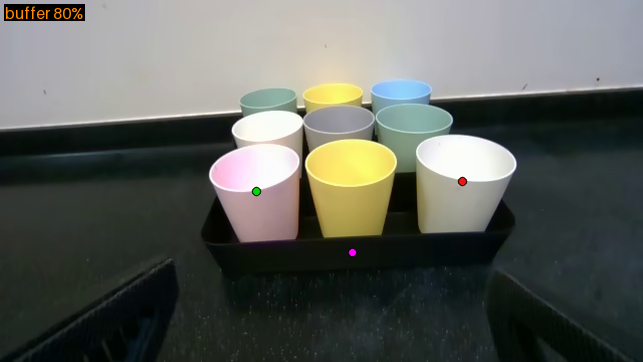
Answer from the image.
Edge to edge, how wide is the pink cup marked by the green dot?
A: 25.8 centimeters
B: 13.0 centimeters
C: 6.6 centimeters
C
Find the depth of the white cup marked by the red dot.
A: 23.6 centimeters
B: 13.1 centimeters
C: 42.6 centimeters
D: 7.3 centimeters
A
